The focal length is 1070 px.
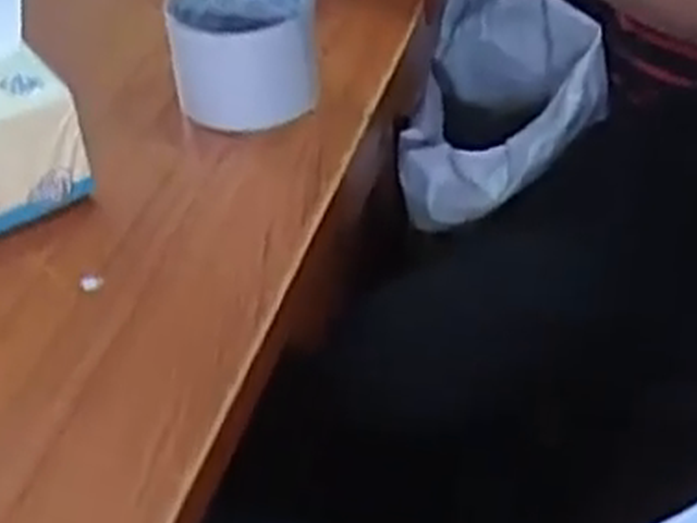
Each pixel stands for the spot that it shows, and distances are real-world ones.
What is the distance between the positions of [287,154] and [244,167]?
0.027 m

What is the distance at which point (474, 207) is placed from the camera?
808 mm

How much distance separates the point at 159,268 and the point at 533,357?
0.318 metres

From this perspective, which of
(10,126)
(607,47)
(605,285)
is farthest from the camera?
(607,47)

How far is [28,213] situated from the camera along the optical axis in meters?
0.558

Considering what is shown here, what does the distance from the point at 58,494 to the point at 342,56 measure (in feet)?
1.246

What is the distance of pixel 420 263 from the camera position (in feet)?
2.561

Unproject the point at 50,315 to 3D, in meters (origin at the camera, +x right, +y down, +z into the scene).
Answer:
(-0.145, 0.026, 0.522)

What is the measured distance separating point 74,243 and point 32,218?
2.7 cm

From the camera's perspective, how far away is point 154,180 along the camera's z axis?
59.5 centimetres

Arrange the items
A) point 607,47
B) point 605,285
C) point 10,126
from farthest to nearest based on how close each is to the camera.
point 607,47, point 605,285, point 10,126

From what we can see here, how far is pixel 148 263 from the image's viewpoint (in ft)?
1.757

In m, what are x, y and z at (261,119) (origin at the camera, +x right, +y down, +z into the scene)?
(-0.052, -0.084, 0.649)

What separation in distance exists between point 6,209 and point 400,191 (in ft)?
1.127

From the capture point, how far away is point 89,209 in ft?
1.893

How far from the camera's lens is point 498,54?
973 mm

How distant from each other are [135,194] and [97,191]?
0.021 m

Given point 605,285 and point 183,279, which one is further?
point 605,285

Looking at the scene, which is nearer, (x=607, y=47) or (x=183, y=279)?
(x=183, y=279)

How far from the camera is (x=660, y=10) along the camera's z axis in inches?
26.66

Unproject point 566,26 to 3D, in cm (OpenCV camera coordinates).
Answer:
(17.7, -19.0, 89.4)

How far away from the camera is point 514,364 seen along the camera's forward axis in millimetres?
755
